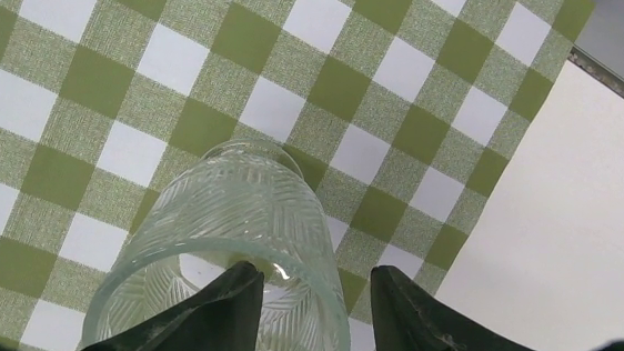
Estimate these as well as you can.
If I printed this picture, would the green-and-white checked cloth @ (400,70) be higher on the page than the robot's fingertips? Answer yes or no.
Yes.
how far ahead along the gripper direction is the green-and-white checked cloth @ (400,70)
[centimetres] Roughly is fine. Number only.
12
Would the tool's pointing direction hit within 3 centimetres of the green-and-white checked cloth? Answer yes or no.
No.
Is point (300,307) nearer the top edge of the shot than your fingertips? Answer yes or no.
No.
